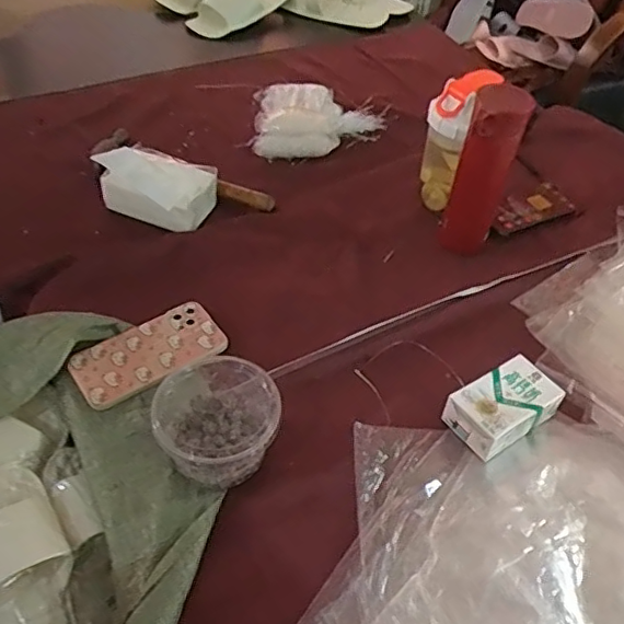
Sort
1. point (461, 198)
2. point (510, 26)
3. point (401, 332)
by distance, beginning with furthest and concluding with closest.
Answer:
point (510, 26)
point (461, 198)
point (401, 332)

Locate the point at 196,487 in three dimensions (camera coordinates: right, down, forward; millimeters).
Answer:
(-108, 164, 587)

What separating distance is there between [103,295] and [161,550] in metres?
0.345

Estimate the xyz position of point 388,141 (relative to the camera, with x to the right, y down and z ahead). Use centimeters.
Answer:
(12.8, -28.7, 106.0)

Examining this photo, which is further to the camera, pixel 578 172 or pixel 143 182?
pixel 578 172

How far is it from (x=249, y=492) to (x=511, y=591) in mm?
246

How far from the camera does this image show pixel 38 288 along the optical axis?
0.737 m

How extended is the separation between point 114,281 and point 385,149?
51.7cm

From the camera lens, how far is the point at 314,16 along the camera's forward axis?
1.358m

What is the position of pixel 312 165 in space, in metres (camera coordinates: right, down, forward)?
(0.001, -0.220, 0.948)

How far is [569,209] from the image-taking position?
0.911m

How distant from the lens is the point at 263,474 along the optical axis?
604 mm

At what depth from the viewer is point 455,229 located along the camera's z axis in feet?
2.703

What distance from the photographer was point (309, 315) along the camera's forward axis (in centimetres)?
74.5

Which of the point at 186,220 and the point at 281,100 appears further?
the point at 281,100

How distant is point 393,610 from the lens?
52.2 cm

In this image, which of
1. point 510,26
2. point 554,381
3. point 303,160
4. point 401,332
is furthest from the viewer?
point 510,26

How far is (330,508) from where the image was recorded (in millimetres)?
586

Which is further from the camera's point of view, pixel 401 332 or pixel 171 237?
pixel 171 237

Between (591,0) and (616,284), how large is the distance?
4.429ft

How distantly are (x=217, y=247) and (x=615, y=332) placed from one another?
18.99 inches

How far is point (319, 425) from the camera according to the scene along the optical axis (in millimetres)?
635

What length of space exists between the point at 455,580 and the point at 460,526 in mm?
51
